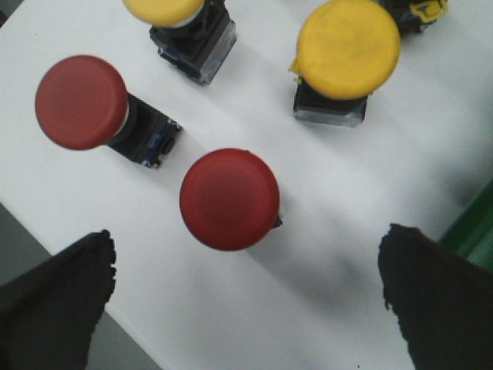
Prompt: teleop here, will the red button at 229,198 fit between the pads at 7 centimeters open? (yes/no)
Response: Yes

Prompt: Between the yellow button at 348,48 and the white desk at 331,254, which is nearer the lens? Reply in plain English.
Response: The yellow button is closer.

